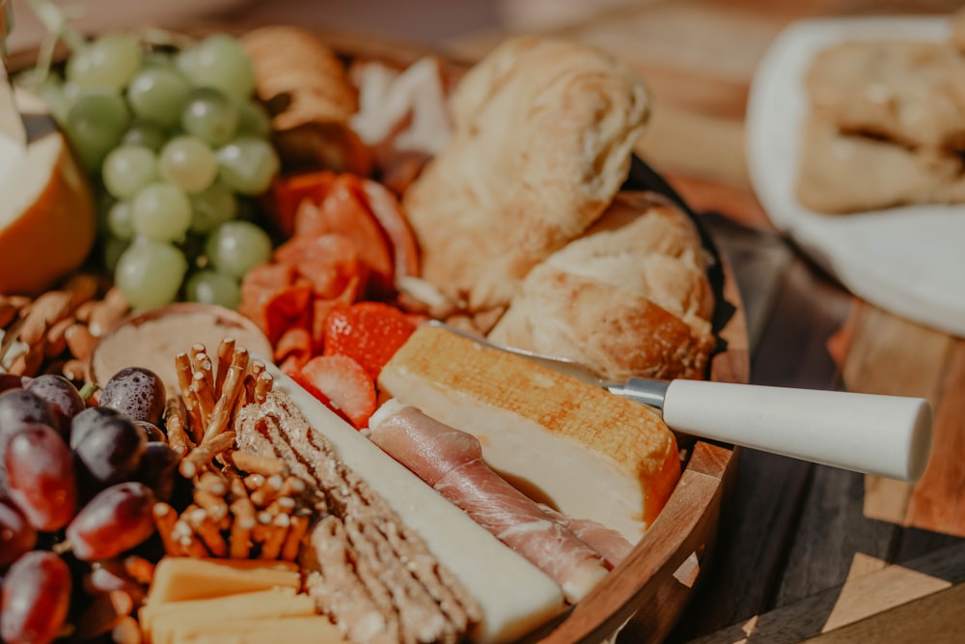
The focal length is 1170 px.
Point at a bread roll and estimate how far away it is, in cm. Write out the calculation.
Pixel: (523, 164)
Endpoints: (440, 288), (600, 52)
Apparent span = √((600 − 440)² + (288 − 52)²) = 285 px
Real span ≈ 9.4 cm
Depth = focal length × real span ÷ apparent span = 1170 × 9.4 ÷ 285 = 38.6 cm
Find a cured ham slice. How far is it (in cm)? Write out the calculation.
Pixel: (486, 495)
Endpoints: (380, 410), (596, 582)
Apparent span = √((596 − 380)² + (582 − 410)²) = 276 px
Real span ≈ 7.3 cm
Depth = focal length × real span ÷ apparent span = 1170 × 7.3 ÷ 276 = 30.9 cm
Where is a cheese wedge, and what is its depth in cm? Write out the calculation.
Pixel: (543, 427)
Endpoints: (399, 351), (668, 493)
Apparent span = √((668 − 399)² + (493 − 351)²) = 304 px
Real span ≈ 8.4 cm
Depth = focal length × real span ÷ apparent span = 1170 × 8.4 ÷ 304 = 32.3 cm
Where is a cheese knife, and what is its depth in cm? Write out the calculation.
Pixel: (777, 417)
Endpoints: (429, 321), (927, 448)
Apparent span = √((927 − 429)² + (448 − 321)²) = 514 px
Real span ≈ 12.9 cm
Depth = focal length × real span ÷ apparent span = 1170 × 12.9 ÷ 514 = 29.4 cm
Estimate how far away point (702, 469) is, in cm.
30.7
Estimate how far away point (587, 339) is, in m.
0.344
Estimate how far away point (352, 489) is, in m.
0.297
